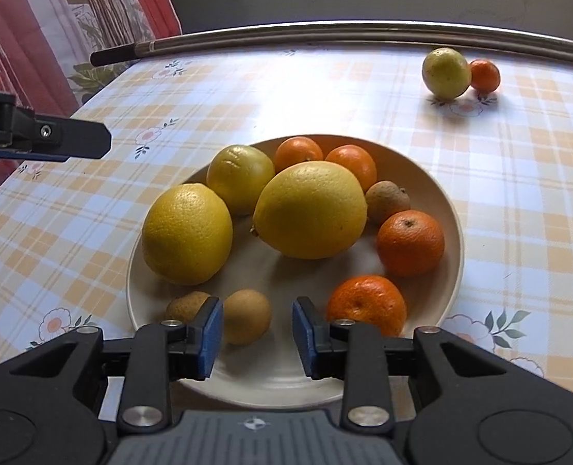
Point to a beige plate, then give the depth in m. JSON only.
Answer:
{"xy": [456, 232], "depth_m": 0.196}

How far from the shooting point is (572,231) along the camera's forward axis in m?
0.206

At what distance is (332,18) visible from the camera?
1361mm

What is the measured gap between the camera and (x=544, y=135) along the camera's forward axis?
0.270 m

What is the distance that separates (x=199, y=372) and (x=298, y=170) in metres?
0.135

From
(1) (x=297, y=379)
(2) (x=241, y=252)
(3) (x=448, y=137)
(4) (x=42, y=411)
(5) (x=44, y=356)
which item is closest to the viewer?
(4) (x=42, y=411)

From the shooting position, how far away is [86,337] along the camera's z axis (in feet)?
0.264

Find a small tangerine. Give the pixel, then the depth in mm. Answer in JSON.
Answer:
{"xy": [485, 76], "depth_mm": 305}

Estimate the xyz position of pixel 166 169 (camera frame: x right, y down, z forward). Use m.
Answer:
(-0.109, -0.057, 0.336)

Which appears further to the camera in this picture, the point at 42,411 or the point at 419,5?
the point at 419,5

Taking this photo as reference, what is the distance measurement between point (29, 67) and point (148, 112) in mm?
525

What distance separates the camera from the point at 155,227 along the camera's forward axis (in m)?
0.207

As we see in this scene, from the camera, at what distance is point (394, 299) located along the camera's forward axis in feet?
0.572

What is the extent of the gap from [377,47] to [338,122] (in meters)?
0.175

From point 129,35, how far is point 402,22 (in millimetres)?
750

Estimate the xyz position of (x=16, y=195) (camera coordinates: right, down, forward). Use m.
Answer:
(-0.314, -0.040, 0.370)

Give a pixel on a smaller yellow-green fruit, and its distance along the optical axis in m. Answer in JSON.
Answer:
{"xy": [240, 178], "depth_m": 0.239}

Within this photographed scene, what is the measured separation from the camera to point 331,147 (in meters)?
0.274

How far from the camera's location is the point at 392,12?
4.105 feet
